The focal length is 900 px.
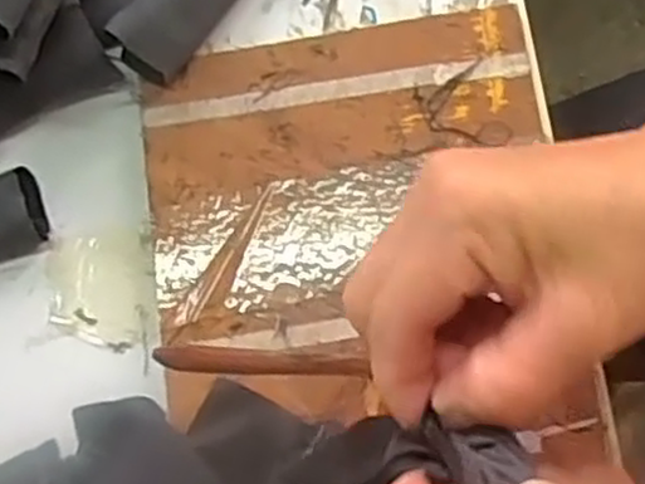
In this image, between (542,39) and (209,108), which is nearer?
(209,108)

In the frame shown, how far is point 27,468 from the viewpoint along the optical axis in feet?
1.273

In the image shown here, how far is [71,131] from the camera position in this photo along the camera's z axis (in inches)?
17.31

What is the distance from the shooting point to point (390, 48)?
16.05 inches

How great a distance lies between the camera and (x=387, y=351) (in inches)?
9.35

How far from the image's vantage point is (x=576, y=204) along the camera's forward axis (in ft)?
0.713

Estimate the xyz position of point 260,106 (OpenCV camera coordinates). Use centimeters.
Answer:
(-2.7, -6.2, 41.2)

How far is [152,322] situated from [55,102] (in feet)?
0.382

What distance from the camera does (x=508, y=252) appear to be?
218mm

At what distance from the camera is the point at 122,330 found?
41.8cm

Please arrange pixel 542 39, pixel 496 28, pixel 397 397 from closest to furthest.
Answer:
1. pixel 397 397
2. pixel 496 28
3. pixel 542 39

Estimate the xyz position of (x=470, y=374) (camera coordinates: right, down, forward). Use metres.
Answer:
(0.039, 0.034, 0.232)

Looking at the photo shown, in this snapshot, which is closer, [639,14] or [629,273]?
[629,273]

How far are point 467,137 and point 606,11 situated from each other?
86.1cm

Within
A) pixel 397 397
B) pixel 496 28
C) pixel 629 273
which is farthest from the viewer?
pixel 496 28

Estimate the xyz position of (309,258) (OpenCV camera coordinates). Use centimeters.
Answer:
(-0.5, 0.7, 39.5)

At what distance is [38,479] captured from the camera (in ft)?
1.267

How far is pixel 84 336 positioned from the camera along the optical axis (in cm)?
42.0

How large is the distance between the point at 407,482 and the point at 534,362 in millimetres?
44

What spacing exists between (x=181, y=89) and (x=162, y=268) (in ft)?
0.268

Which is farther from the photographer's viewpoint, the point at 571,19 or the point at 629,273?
the point at 571,19

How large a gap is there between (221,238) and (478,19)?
151mm

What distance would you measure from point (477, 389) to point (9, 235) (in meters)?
0.256
